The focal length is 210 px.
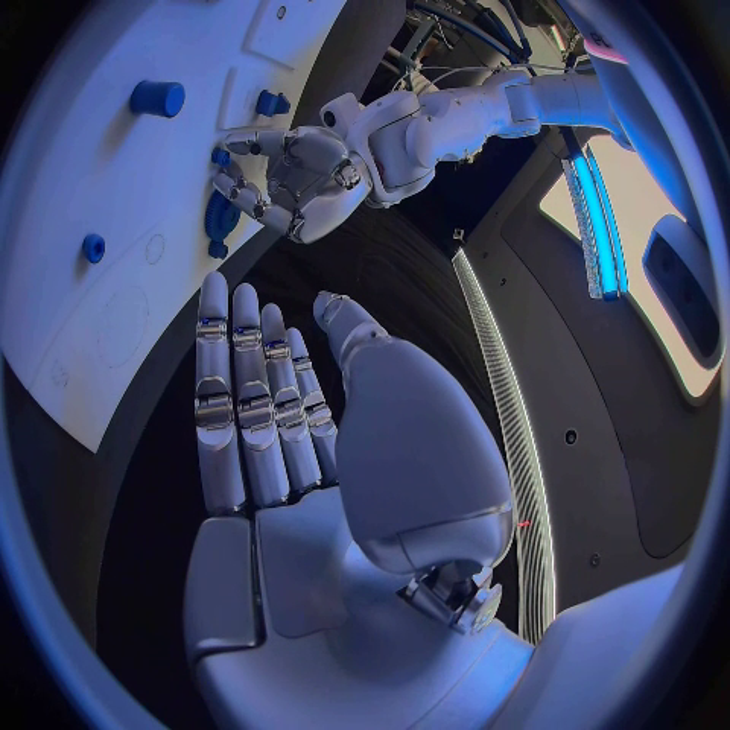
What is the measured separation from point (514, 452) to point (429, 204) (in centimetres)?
268.1

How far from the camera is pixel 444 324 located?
1686 millimetres

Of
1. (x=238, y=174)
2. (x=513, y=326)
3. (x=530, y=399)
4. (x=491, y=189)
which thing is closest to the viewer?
(x=238, y=174)

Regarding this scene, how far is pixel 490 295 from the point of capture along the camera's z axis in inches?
80.29

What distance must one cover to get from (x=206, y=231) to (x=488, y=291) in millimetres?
2613

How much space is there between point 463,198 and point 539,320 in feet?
6.196

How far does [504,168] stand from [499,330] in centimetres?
211.8

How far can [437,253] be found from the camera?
2617 mm

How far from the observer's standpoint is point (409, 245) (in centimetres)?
207.0

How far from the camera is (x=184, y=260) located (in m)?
0.168

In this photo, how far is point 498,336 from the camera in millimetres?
1813

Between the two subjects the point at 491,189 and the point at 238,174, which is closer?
the point at 238,174

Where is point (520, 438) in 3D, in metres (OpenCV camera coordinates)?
(1.281, 0.475, 1.289)

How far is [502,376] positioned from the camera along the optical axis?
64.42 inches

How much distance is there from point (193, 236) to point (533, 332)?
213.9cm

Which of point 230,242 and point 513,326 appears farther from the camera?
point 513,326

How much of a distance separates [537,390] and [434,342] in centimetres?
93.9

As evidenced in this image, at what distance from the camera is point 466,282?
8.203 ft

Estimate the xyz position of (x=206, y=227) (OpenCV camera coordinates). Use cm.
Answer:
(-17.8, -12.7, 17.7)

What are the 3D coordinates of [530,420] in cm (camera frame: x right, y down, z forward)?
(133.9, 35.5, 125.8)

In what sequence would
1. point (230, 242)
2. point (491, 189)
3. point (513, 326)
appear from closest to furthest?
1. point (230, 242)
2. point (513, 326)
3. point (491, 189)

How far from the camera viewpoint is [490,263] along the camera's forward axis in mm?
2140

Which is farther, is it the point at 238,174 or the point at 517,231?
the point at 517,231
